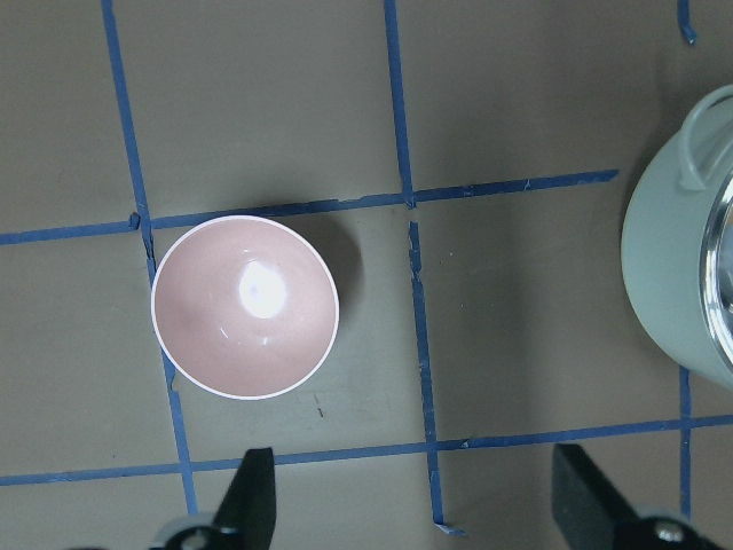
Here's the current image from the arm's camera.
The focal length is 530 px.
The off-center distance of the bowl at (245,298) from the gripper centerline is 12.5 cm left.
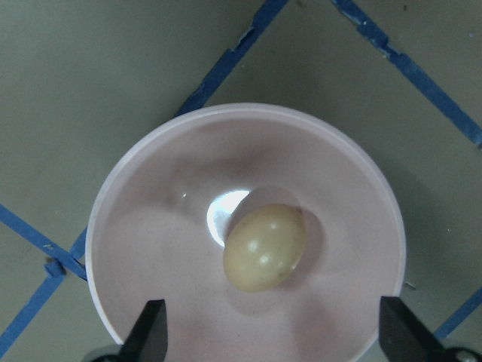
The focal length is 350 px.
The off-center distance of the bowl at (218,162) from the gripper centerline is 2.7 cm left.
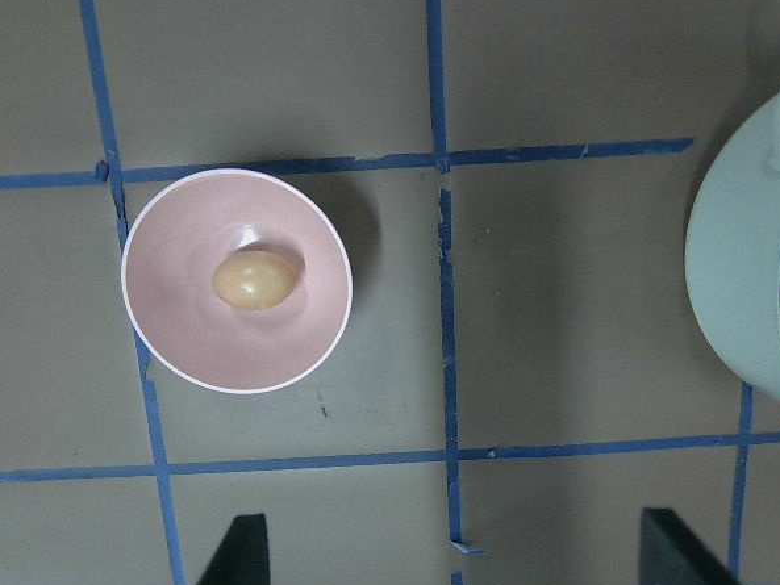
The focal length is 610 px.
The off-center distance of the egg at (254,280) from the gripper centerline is 11.5 cm left.
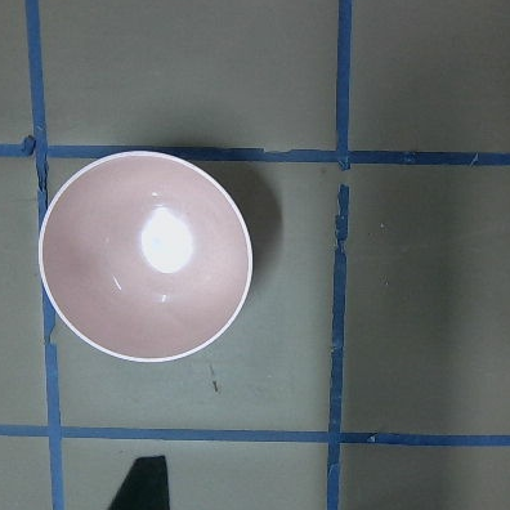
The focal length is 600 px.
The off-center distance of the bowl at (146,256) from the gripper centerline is 13.6 cm left.
